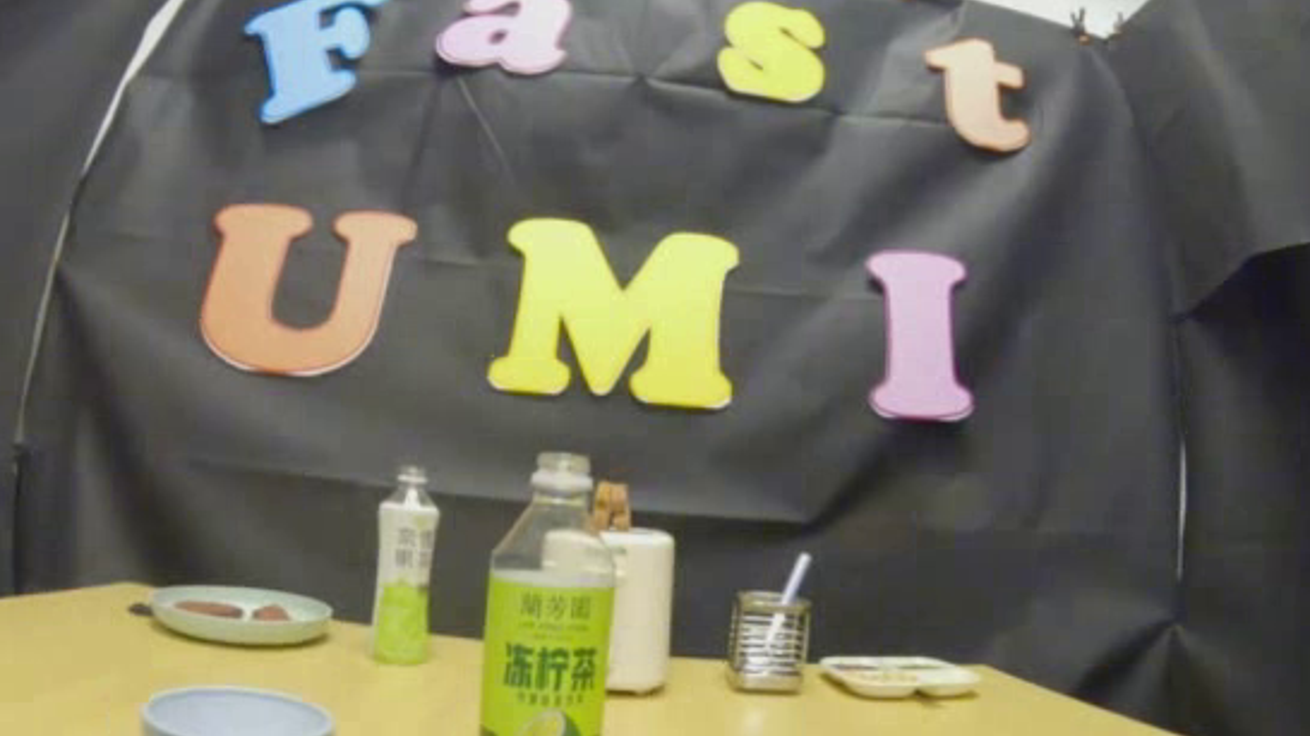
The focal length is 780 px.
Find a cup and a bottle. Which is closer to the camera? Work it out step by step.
Cup: at (248, 725), depth ≈ 23.8 cm
Bottle: at (545, 564), depth ≈ 34.1 cm
Comparison: 23.8 < 34.1
Closer: cup
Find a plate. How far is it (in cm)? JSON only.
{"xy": [205, 624], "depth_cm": 63.4}
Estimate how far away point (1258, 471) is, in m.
0.83
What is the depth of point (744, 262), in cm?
106.3
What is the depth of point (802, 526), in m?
1.01
